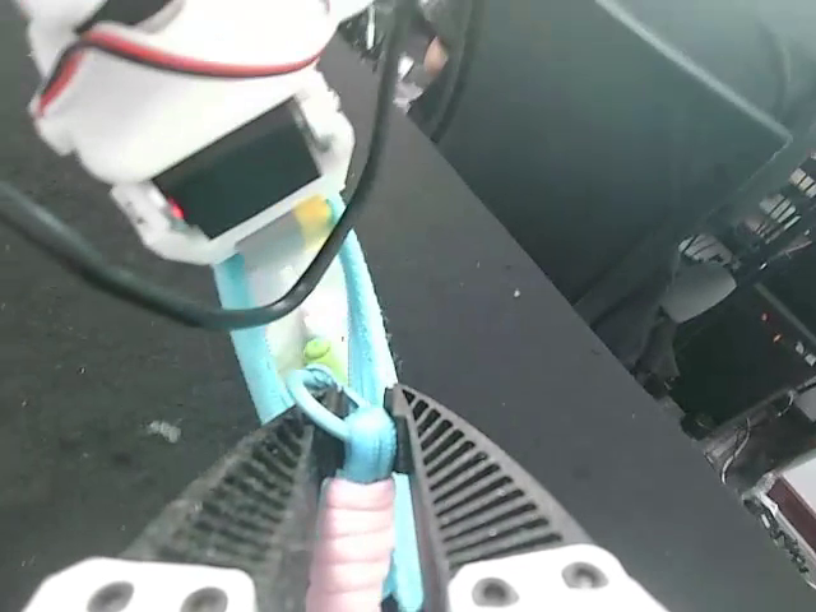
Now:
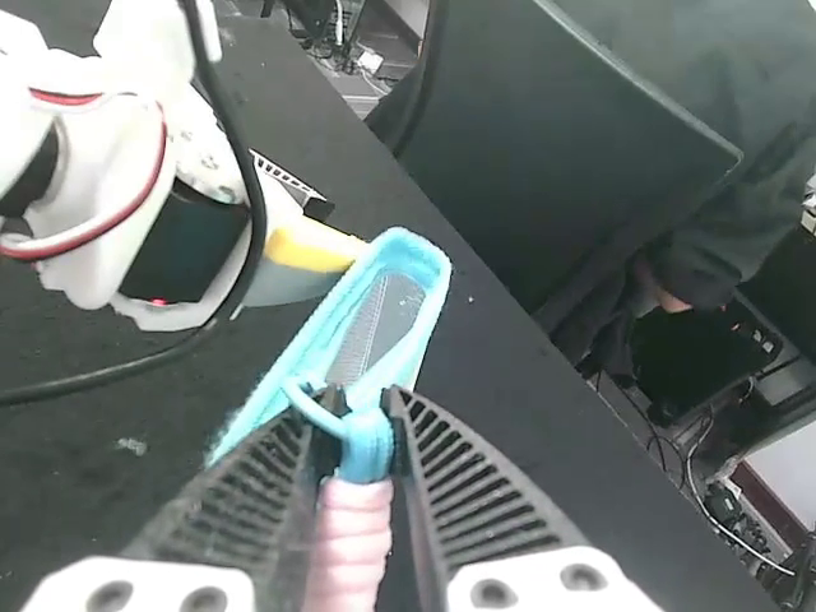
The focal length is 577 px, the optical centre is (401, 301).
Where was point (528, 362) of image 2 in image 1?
[576, 360]
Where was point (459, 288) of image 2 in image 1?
[504, 282]
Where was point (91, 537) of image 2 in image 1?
[119, 525]
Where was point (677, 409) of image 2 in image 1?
[713, 421]
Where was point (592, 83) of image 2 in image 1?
[644, 70]
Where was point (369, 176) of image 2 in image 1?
[408, 164]
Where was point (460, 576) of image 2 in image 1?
on the gripper
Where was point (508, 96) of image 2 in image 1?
[553, 85]
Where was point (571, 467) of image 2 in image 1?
[624, 471]
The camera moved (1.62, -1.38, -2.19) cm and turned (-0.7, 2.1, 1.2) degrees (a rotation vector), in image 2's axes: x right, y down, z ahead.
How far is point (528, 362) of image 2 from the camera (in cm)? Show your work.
Match in image 1: (576, 360)
Lens distortion: small
With the camera's turn undone = (576, 360) rotated by (0.7, -2.1, -1.2) degrees = (554, 349)
Disparity in x = 554 - 528 = 26 px
Pixels from centre = 554 - 401 = 153 px
Depth = (focal length * move right - pixels from centre * move ahead) / disparity = (577 * 1.62 - 153 * (-2.19)) / 26 = (934.74 - (-335.07)) / 26 = 1269.81 / 26 = 48.8 cm
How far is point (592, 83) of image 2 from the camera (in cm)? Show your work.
Match in image 1: (644, 70)
Lens distortion: small
With the camera's turn undone = (644, 70) rotated by (0.7, -2.1, -1.2) degrees = (616, 60)
Disparity in x = 616 - 592 = 24 px
Pixels from centre = 616 - 401 = 215 px
Depth = (focal length * move right - pixels from centre * move ahead) / disparity = (577 * 1.62 - 215 * (-2.19)) / 24 = (934.74 - (-470.85)) / 24 = 1405.59 / 24 = 58.6 cm
